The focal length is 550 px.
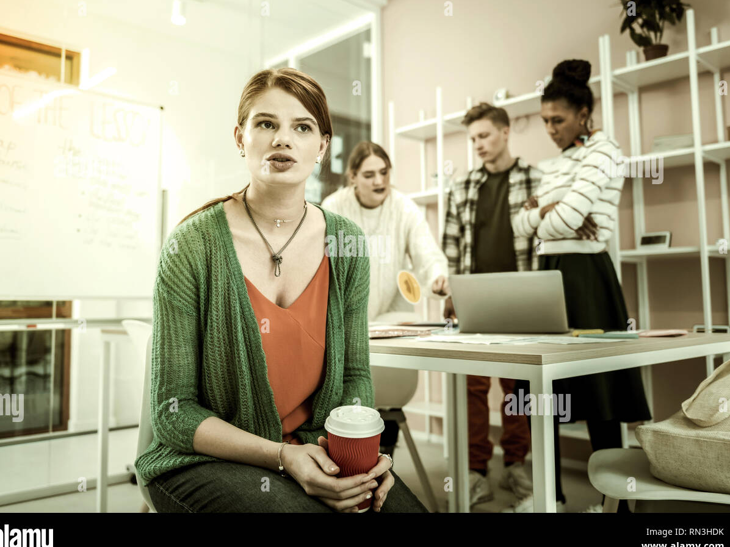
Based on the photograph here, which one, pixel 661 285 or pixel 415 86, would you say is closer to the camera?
pixel 661 285

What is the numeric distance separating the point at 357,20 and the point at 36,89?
7.81 ft

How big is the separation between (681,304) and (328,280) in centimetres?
191

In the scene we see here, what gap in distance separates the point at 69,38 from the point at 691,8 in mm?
2648

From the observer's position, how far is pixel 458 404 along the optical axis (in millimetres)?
1767

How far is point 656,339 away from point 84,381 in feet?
7.54

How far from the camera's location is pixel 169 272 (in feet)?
2.92

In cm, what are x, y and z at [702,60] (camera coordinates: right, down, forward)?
(131, -83, 216)

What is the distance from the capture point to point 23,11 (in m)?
2.26

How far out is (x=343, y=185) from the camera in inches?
148

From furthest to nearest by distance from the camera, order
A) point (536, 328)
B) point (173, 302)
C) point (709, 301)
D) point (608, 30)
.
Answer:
point (608, 30)
point (709, 301)
point (536, 328)
point (173, 302)

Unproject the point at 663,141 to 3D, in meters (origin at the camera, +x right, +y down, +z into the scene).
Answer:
(1.23, -0.55, 2.29)

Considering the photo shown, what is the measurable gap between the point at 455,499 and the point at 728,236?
1.46 meters

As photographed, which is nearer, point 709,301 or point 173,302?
point 173,302

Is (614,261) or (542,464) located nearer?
(542,464)

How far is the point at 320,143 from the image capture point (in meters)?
1.04

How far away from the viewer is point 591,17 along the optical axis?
8.58ft

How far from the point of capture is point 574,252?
207 centimetres

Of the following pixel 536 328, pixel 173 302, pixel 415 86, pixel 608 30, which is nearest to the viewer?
pixel 173 302

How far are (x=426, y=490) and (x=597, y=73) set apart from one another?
2015 mm

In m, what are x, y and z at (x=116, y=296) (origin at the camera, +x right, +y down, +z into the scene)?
(-1.12, 0.10, 2.46)

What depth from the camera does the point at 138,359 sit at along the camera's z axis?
1.51 m

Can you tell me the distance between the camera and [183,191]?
2823 millimetres
